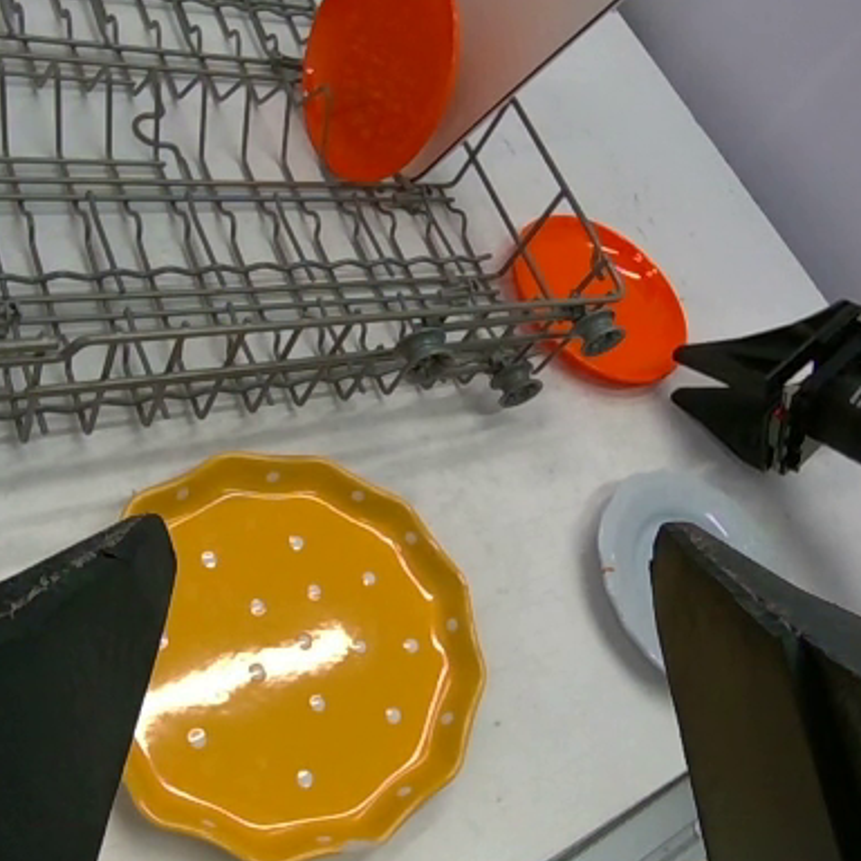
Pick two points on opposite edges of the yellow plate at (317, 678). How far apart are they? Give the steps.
Physical span ~ 19.1 cm
Opposite edges: (304, 458), (304, 859)
Span in pixels = 859 - 458 = 401 px
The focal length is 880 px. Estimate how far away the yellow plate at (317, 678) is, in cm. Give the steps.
Distance = focal length * physical span / span in pixels = 880 * 19.1 / 401 = 41.9 cm
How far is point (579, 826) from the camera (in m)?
0.450
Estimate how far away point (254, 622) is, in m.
0.419
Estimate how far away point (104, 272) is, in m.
0.479
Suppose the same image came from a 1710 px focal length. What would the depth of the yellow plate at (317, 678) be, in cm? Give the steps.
Distance = focal length * physical span / span in pixels = 1710 * 19.1 / 401 = 81.4 cm
